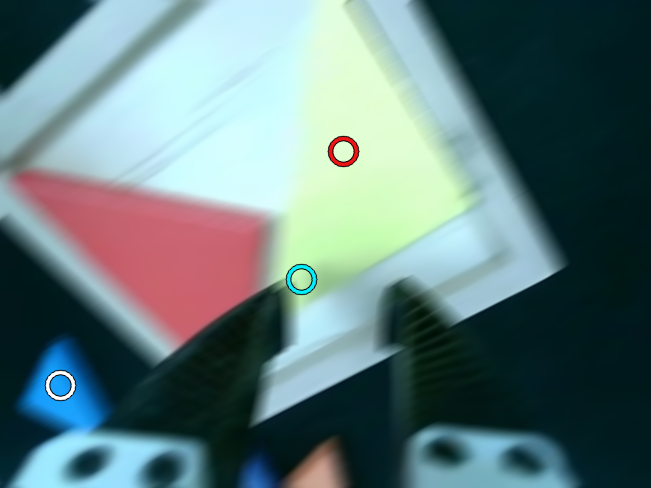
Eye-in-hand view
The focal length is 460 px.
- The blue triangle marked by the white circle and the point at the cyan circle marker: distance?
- ~3.7 in
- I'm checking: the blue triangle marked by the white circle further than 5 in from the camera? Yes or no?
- yes
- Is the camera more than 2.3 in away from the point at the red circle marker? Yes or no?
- yes
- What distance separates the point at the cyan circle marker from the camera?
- ~5.7 in
